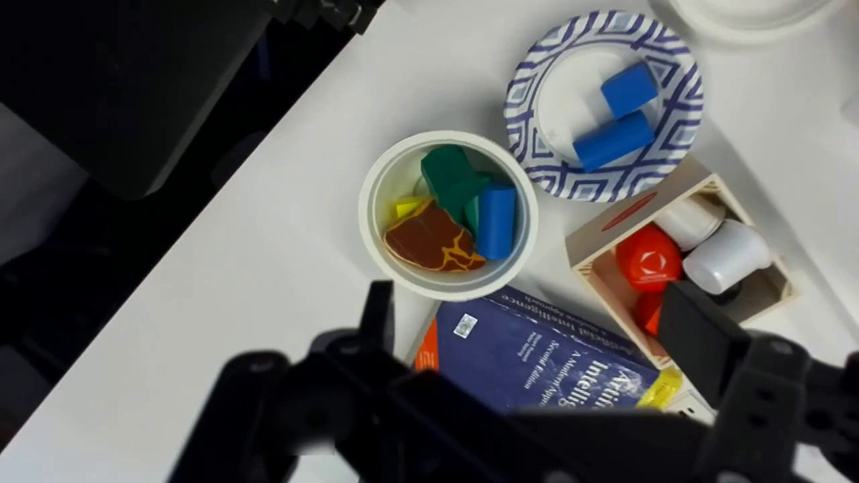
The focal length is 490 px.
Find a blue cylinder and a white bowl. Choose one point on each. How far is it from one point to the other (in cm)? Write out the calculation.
Blue cylinder: at (497, 221), depth ≈ 43.6 cm
White bowl: at (368, 231), depth ≈ 44.2 cm
Difference in the image plane ≈ 11.6 cm
Depth difference = 44.2 - 43.6 = 0.6 cm
Distance = √(difference in the image plane² + depth difference²) = √(11.6² + 0.6²) = 11.6 cm
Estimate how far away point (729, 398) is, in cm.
9.1
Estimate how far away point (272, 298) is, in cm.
55.8
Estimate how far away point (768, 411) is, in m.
0.087
